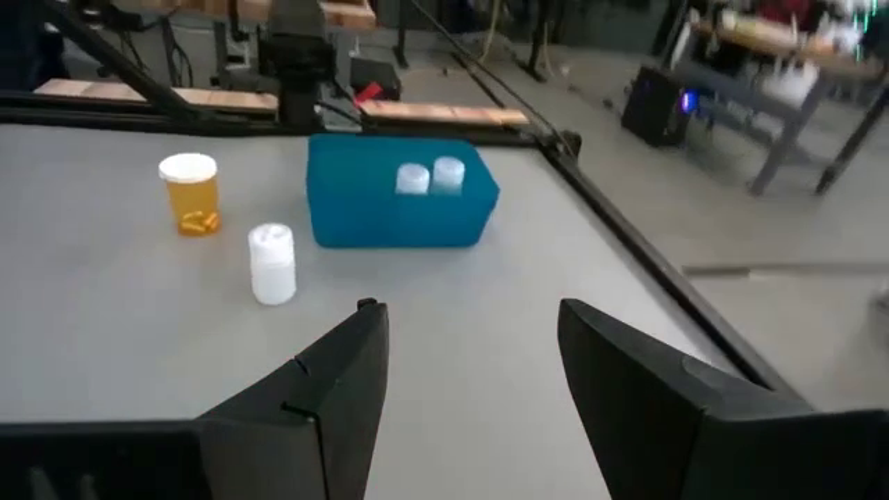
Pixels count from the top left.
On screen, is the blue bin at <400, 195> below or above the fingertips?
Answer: above
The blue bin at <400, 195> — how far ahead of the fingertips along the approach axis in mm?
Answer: 326 mm
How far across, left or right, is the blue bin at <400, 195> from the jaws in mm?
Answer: left: 52 mm
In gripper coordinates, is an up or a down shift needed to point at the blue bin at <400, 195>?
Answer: down
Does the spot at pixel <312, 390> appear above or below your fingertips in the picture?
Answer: below
